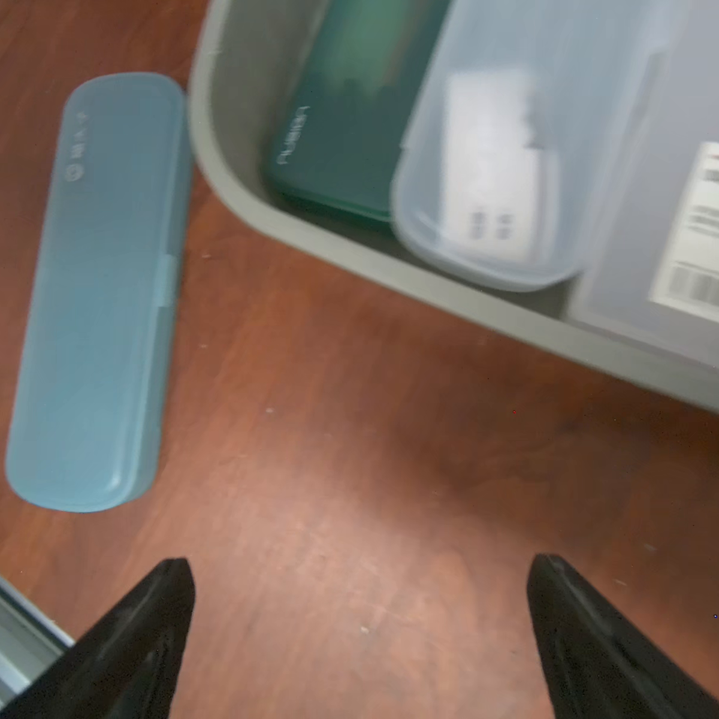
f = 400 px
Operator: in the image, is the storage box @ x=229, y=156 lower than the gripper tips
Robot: no
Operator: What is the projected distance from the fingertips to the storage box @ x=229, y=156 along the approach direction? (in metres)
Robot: approximately 0.117 metres
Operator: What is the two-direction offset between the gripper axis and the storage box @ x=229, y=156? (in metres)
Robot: 0.057 metres left; 0.082 metres up
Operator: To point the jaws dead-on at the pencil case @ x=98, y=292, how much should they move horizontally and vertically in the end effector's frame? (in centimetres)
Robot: 14.1 centimetres left; 2.2 centimetres up
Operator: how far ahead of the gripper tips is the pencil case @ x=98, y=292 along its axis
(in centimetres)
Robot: approximately 13.7 centimetres
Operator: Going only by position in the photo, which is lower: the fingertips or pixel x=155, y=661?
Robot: pixel x=155, y=661
